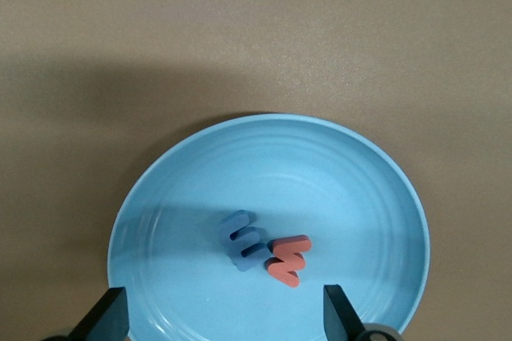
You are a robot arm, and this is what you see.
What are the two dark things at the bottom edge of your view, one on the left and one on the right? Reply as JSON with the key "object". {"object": "gripper fingers"}
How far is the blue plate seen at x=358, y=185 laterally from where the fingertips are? right: 8.1 cm
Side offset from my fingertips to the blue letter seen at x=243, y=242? right: 0.9 cm
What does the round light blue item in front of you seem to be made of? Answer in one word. Plastic
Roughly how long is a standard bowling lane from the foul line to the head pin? It is about 18 metres (60 feet) long.
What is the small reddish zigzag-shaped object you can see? A toy letter
